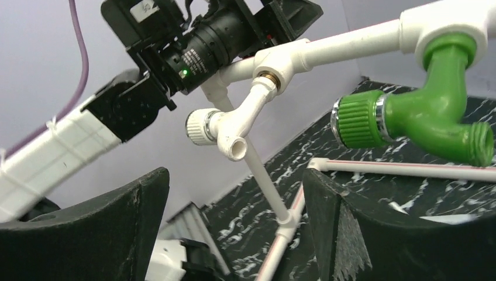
In a list sorted by decreasing x-coordinate, would an object exactly at the image centre come before or after the green knob?
Answer:
After
If the image were rotated 180 degrees, which side would the green faucet be on, right or left?
Answer:
Left
Would a gripper entering from the right border of the photo reach the green knob sooner than one entering from the left border?
Answer:
Yes
Going to the green faucet and then back again, does the gripper move leftward first, in the camera's view?
Answer:
No
